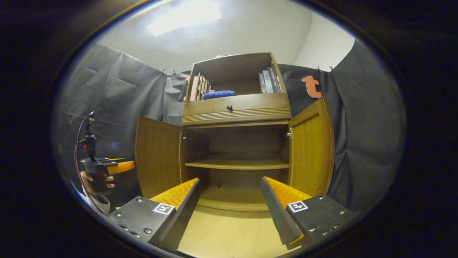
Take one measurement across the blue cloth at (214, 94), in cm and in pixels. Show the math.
Actual size: about 19.3 cm
Edge pixels: (202, 96), (234, 92)
Size in pixels = sqrt((234 - 202)^2 + (96 - 92)^2) = 32 px
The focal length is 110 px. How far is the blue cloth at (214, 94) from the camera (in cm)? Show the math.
Depth = focal length * actual size / size in pixels = 110 * 19.3 / 32 = 66.3 cm
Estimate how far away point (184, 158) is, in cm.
62.1
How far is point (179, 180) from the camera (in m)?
0.546
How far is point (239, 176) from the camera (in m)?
0.884
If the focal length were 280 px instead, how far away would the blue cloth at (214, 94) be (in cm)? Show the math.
Depth = focal length * actual size / size in pixels = 280 * 19.3 / 32 = 168.9 cm
